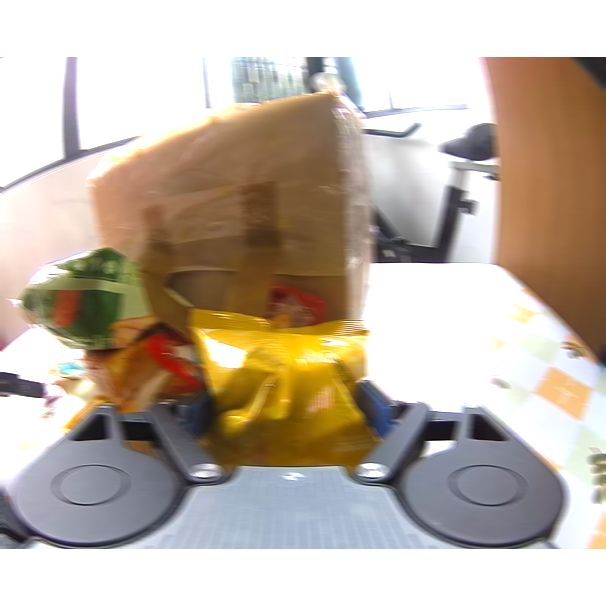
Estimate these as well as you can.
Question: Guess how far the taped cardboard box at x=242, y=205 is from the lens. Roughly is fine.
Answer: around 0.20m

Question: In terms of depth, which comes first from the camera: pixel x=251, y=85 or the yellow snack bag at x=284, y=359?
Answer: the yellow snack bag at x=284, y=359

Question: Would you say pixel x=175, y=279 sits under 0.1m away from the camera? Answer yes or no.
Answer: no

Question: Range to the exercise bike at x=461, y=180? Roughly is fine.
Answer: around 0.73m

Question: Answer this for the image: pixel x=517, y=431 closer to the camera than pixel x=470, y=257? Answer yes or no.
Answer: yes

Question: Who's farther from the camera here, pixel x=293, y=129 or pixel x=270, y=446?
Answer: pixel x=293, y=129

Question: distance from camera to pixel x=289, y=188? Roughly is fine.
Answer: around 0.18m

